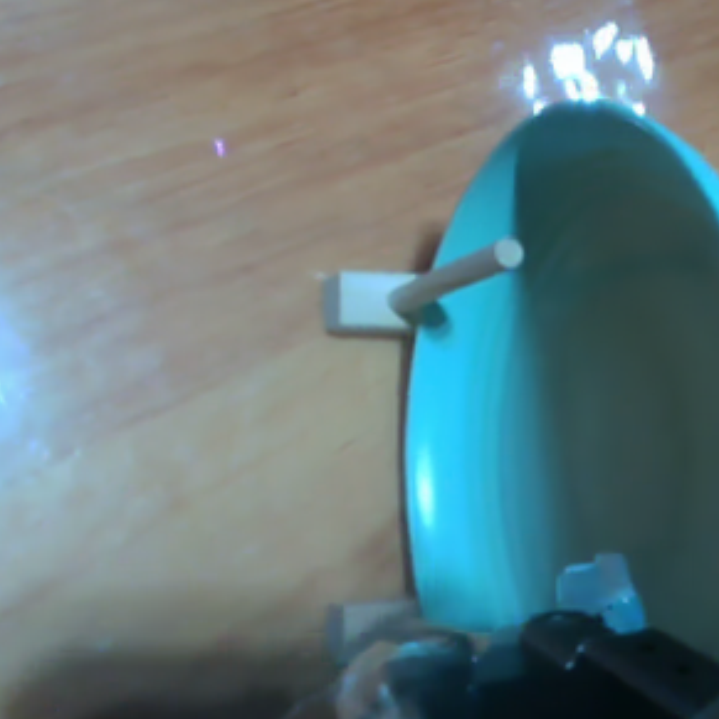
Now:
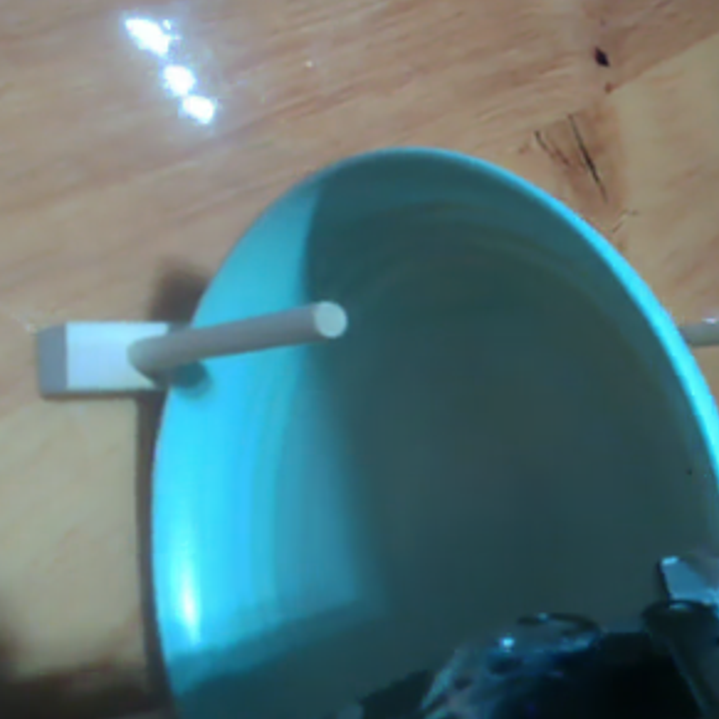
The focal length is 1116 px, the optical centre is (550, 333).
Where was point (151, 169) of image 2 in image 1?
[420, 149]
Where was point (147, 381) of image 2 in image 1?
[401, 322]
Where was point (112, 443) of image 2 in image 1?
[381, 375]
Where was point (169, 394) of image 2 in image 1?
[418, 333]
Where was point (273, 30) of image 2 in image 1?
[528, 28]
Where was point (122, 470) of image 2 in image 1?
[389, 397]
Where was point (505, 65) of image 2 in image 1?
out of view
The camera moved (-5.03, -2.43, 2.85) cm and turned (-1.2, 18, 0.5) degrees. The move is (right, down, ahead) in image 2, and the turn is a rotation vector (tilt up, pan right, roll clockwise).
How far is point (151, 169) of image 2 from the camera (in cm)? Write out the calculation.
In image 1: (420, 149)
Lens distortion: small
With the camera's turn undone = (420, 149) rotated by (1.2, -18, -0.5) degrees = (35, 109)
Disparity in x = 35 - 151 = -116 px
Pixels from centre = 35 - 550 = -515 px
Depth = (focal length × move right - pixels from centre × move ahead) / disparity = (1116 × (-5.03) - (-515) × 2.85) / (-116) = (-5613.48 - (-1467.75)) / (-116) = -4145.73 / (-116) = 35.7 cm
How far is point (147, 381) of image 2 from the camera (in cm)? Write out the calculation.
In image 1: (401, 322)
Lens distortion: small
With the camera's turn undone = (401, 322) rotated by (1.2, -18, -0.5) degrees = (15, 299)
Disparity in x = 15 - 147 = -132 px
Pixels from centre = 15 - 550 = -535 px
Depth = (focal length × move right - pixels from centre × move ahead) / disparity = (1116 × (-5.03) - (-535) × 2.85) / (-132) = (-5613.48 - (-1524.75)) / (-132) = -4088.73 / (-132) = 31.0 cm
